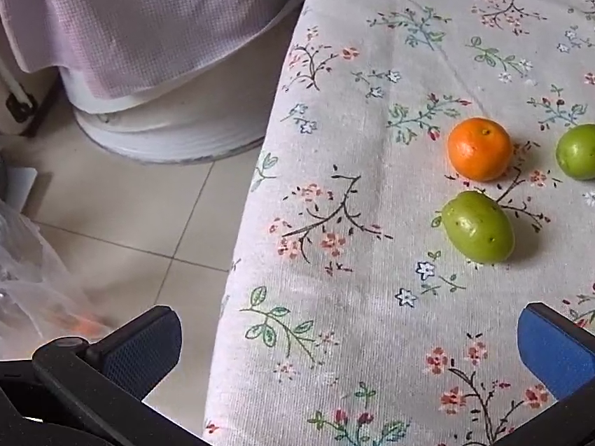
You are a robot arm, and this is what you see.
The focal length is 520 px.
<question>Counting the green oval fruit at (x=476, y=223) and the rounder green fruit at (x=585, y=150), how many lie further left in the image than the rounder green fruit at (x=585, y=150): none or one?</question>
<answer>one</answer>
<question>In the camera's view, which way would the green oval fruit at (x=476, y=223) need to slide to line up with the rounder green fruit at (x=585, y=150): right or left?</question>
<answer>right</answer>
